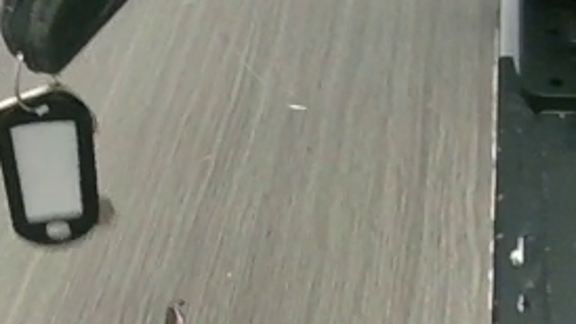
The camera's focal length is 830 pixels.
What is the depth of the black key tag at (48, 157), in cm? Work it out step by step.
Actual span ≈ 3.3 cm
Endpoints: (29, 93), (74, 240)
Span in the image = sqrt((74 - 29)^2 + (240 - 93)^2) = 154 px
Depth = focal length * actual span / span in the image = 830 * 3.3 / 154 = 17.8 cm
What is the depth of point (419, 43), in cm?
43.5
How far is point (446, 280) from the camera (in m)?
0.33
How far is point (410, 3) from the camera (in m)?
0.46
